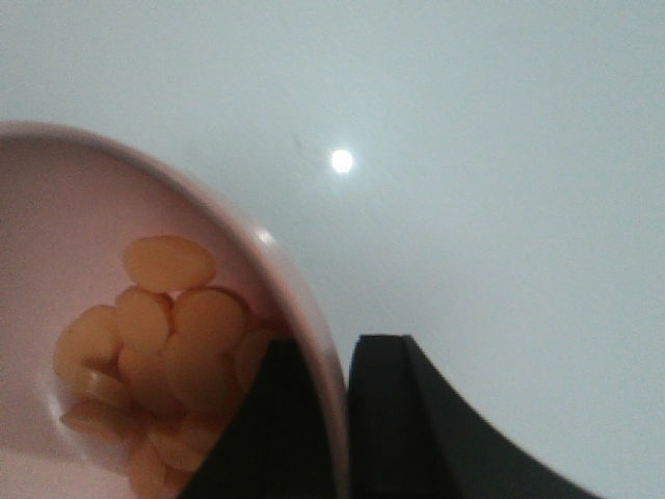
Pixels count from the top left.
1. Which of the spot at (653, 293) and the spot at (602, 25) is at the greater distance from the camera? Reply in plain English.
The spot at (602, 25) is further away.
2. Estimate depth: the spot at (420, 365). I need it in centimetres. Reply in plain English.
Depth: 10.3 cm.
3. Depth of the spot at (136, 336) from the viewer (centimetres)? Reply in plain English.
That's 13.9 cm.
